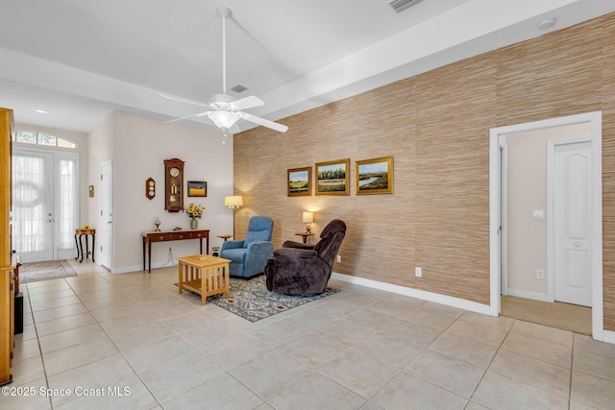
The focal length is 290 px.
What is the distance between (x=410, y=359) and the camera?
94.9 inches

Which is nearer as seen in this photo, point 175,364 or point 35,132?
point 175,364

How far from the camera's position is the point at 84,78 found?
4668 millimetres

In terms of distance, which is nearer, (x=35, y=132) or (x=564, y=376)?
(x=564, y=376)

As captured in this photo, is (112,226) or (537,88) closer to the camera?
(537,88)

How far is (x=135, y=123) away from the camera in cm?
568

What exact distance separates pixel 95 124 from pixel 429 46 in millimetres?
6942

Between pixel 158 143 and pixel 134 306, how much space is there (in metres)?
3.62

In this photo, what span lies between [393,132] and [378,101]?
0.58 m

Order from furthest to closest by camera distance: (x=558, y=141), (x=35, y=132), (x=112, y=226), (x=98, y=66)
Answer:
(x=35, y=132) → (x=112, y=226) → (x=98, y=66) → (x=558, y=141)

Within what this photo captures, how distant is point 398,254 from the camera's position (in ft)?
13.9

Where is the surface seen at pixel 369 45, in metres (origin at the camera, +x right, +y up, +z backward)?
(0.87, 2.24, -4.04)

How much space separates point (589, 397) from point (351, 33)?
13.7ft

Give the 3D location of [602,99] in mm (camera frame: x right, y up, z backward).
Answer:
(2846, 1021, -2779)

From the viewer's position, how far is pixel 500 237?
351cm

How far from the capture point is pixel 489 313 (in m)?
3.40

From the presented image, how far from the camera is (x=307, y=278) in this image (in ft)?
13.2

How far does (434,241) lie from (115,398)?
12.0 feet

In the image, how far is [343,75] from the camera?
441 cm

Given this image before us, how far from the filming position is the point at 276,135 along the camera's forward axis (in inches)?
244

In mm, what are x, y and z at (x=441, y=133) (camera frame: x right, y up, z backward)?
(1775, 942, -3809)

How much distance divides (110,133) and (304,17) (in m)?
4.50

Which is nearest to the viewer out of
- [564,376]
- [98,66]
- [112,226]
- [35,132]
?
[564,376]
